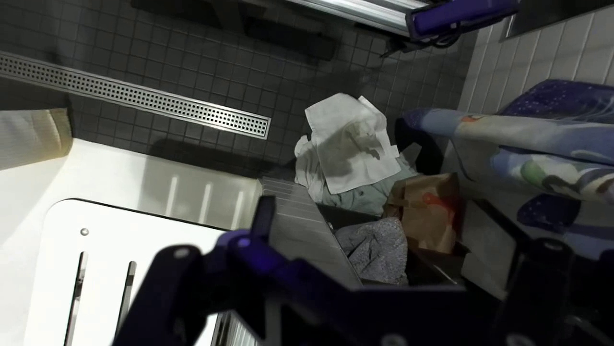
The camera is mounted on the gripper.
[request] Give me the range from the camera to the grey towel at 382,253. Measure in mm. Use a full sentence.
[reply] The grey towel at 382,253 lies at roughly 759 mm from the camera.
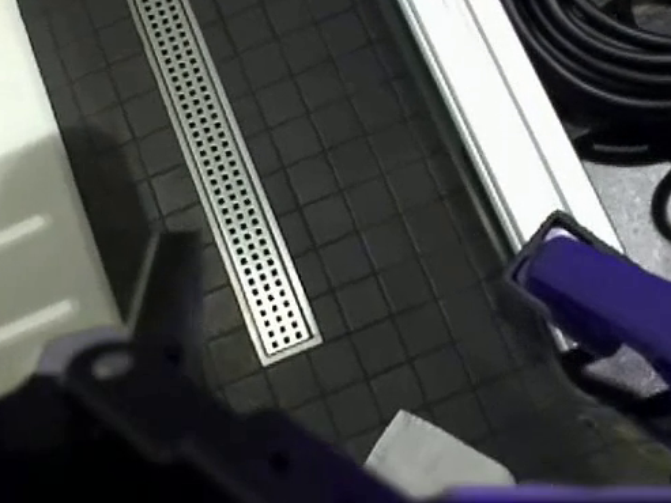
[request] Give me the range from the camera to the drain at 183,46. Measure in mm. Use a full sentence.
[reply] The drain at 183,46 lies at roughly 1183 mm from the camera.
